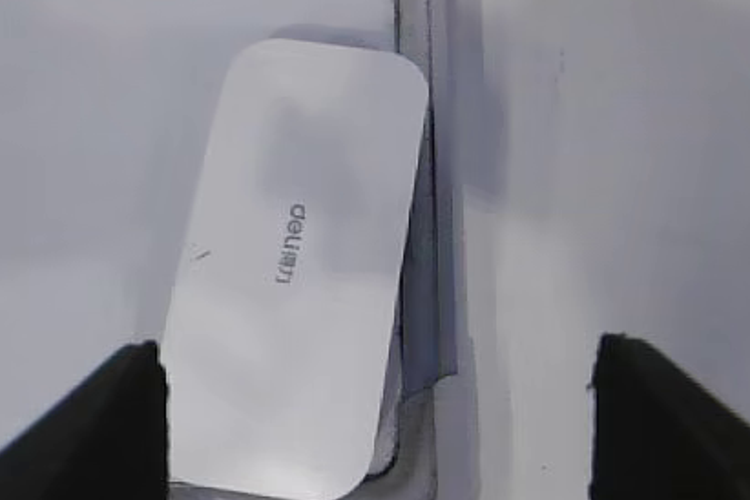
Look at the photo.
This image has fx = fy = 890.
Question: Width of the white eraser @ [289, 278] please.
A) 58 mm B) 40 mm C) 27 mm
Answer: A) 58 mm

